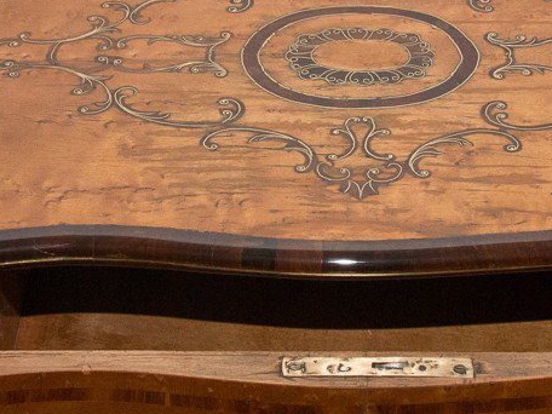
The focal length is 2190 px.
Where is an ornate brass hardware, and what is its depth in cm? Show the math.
Position in the image: (379, 367)
Edge pixels: (282, 367), (473, 367)
Size in pixels = 473 − 282 = 191 px
Real size ≈ 8.9 cm
Distance = focal length × real size ÷ size in pixels = 2190 × 8.9 ÷ 191 = 102.0 cm
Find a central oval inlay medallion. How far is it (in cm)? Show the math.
Position in the image: (358, 57)
Edge pixels: (242, 57), (477, 57)
Size in pixels = 477 − 242 = 235 px
Real size ≈ 13.1 cm
Distance = focal length × real size ÷ size in pixels = 2190 × 13.1 ÷ 235 = 122.1 cm
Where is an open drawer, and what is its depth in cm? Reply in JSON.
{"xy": [368, 396], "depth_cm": 101.7}
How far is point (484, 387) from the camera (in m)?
1.01
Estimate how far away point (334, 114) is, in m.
1.17
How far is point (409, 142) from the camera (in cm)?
113.7
